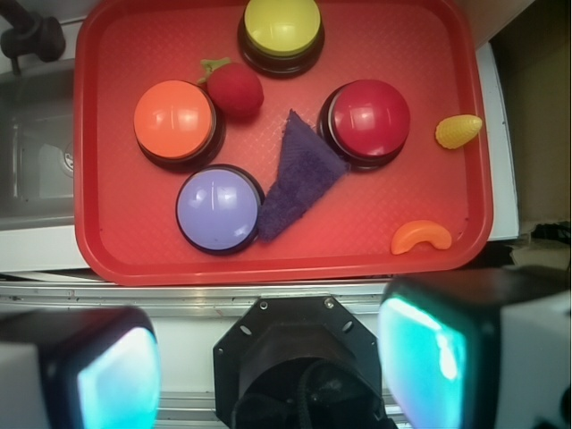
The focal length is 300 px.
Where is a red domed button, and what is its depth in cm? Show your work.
Location: (366, 121)
Opposite edges: (368, 79), (368, 165)
Apparent span = 165 − 79 = 86 px
Real span ≈ 7.8 cm
Depth = focal length × real span ÷ apparent span = 300 × 7.8 ÷ 86 = 27.2 cm
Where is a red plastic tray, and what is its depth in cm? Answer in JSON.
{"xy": [108, 255], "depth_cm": 28.1}
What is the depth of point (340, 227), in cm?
28.9
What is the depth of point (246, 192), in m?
0.26
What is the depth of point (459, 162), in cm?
29.7
